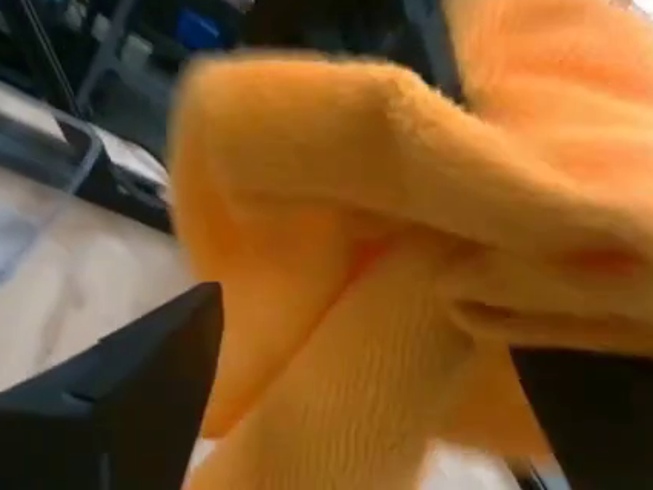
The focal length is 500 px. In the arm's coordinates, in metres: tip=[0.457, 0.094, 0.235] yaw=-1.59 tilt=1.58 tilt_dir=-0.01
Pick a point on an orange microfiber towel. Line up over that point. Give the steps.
Orange microfiber towel: at (517, 264)
Spot straight below the gripper: (364, 301)
Error right in the picture: about 0.007 m
Error up in the picture: about -0.028 m, after correcting for the viewing angle (in raw pixels, the point is above the landing spot)
Picture right, in the arm's axes = (cos(yaw), sin(yaw)) = (cos(-1.59), sin(-1.59)) = (-0.019, -1.000)
Picture up, in the arm's axes = (-sin(yaw), cos(yaw)) = (1.000, -0.019)
Move = error right * picture right + error up * picture up = 0.007 * (-0.019, -1.000) + (-0.028) * (1.000, -0.019) = (-0.028, -0.006) m
Target = tip + move = (0.457, 0.094) + (-0.028, -0.006) = (0.429, 0.088) m
Distance to move = sqrt((-0.028)^2 + (-0.006)^2) = 0.029 m
Lined up already (within 0.02 m)? 0.029 >= 0.02, so no
